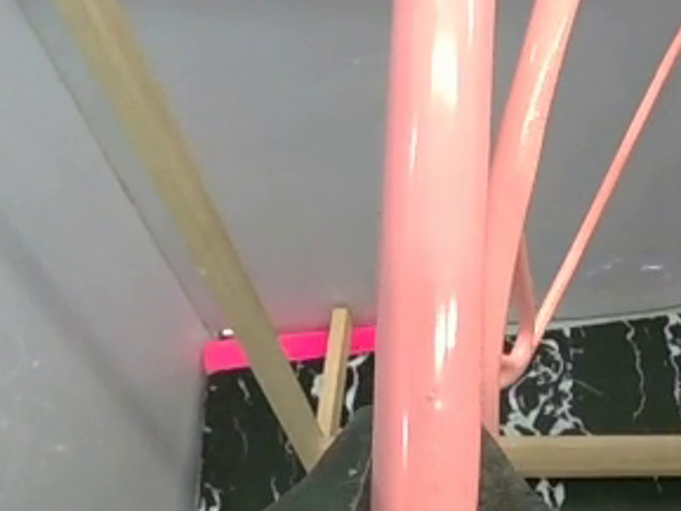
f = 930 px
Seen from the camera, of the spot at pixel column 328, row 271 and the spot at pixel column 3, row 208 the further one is the spot at pixel column 328, row 271.
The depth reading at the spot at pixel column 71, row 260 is 0.574 metres.
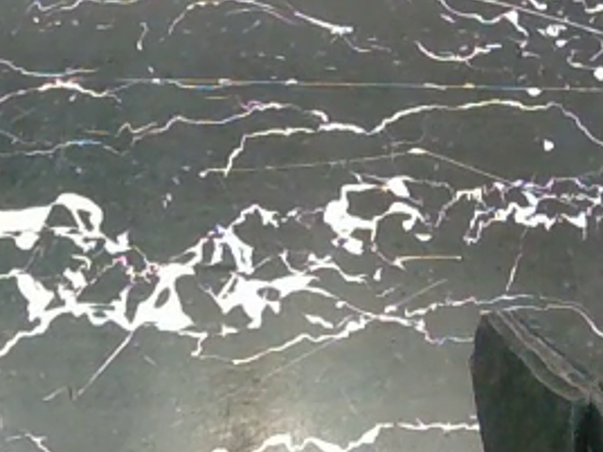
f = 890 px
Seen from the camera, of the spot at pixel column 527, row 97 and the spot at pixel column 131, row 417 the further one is the spot at pixel column 527, row 97.
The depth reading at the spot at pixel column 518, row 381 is 0.126 metres.
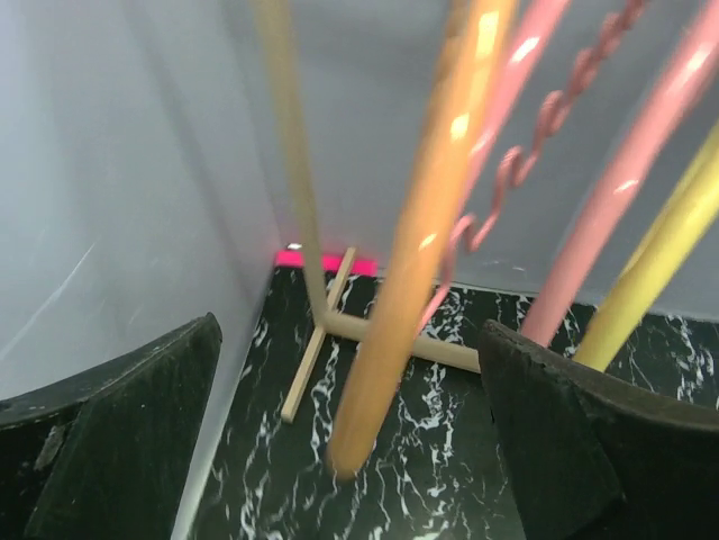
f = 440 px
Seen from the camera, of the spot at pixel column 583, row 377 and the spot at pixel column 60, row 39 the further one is the spot at pixel column 60, row 39.
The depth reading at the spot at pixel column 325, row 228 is 0.662 metres.
